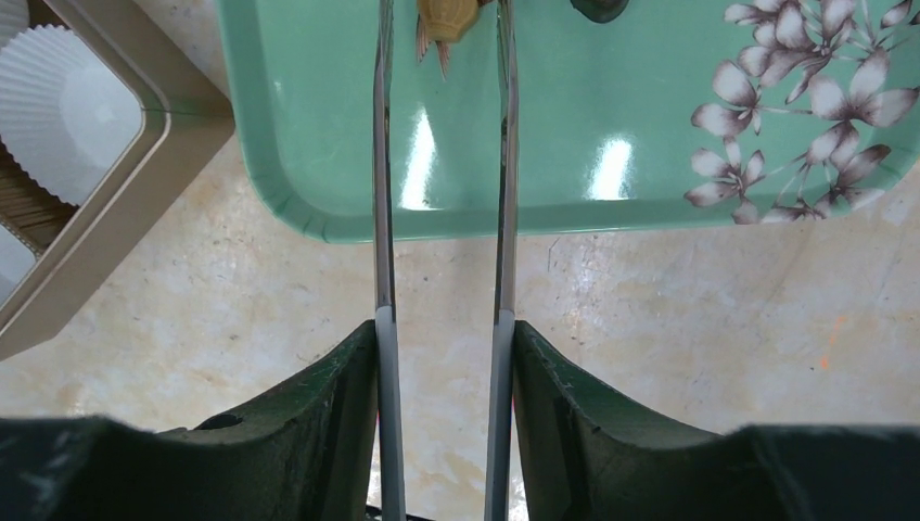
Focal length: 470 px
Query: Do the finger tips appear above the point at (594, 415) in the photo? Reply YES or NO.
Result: YES
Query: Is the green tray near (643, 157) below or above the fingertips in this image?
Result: above
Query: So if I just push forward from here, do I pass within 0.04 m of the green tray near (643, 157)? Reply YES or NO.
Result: NO
